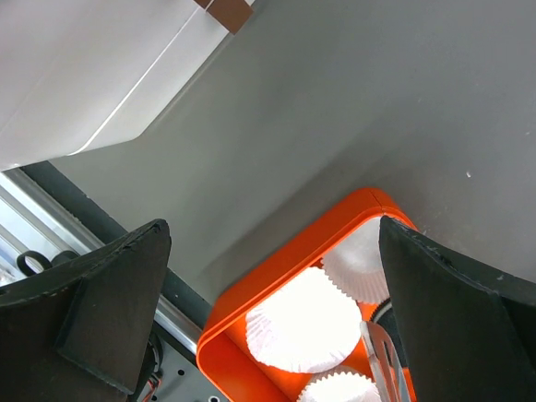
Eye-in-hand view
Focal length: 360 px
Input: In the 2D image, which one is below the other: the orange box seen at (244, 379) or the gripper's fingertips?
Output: The orange box seen at (244, 379).
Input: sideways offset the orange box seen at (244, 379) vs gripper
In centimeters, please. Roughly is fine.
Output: 2cm left.
